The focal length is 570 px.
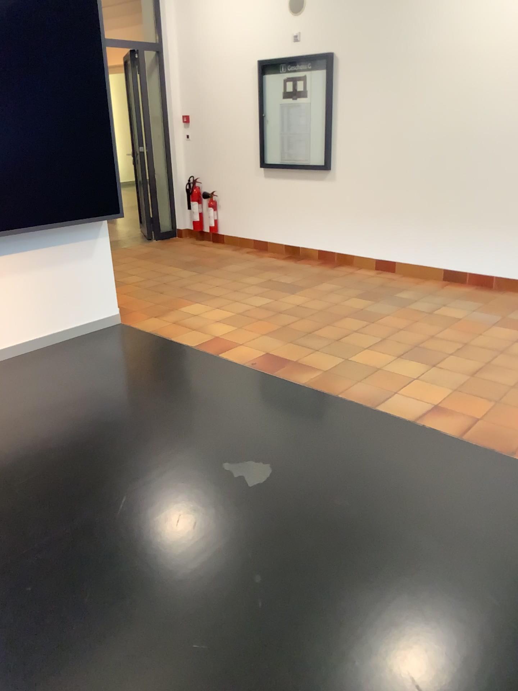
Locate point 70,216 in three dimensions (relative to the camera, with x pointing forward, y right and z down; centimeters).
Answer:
(381, -125, -81)

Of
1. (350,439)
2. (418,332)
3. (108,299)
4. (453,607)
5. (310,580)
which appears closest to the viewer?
(453,607)

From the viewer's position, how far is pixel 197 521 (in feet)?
7.56

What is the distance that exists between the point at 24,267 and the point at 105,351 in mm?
782

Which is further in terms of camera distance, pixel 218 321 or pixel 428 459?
pixel 218 321

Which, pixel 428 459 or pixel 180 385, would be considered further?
pixel 180 385

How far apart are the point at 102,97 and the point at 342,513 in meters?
3.07

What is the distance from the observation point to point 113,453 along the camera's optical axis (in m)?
2.79

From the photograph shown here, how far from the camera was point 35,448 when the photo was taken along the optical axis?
285 cm

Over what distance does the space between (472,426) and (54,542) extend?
2.07m

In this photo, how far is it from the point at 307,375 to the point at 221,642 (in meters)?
2.03

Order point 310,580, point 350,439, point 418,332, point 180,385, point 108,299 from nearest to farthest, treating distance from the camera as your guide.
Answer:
point 310,580
point 350,439
point 180,385
point 418,332
point 108,299

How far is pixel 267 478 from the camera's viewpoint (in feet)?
8.46

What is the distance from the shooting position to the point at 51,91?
3.56 metres

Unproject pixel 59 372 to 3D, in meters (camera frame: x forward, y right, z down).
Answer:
(3.71, -1.29, 0.22)

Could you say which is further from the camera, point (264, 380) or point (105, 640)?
point (264, 380)

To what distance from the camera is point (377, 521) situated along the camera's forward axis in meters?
2.29

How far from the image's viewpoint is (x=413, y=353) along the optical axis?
3.89m

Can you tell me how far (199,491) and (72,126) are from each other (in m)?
2.57

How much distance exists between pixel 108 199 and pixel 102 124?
1.64ft

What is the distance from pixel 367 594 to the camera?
76.3 inches

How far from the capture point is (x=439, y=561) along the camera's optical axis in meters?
2.07

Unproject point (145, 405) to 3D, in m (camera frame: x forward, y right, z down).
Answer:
(3.27, -0.64, 0.38)
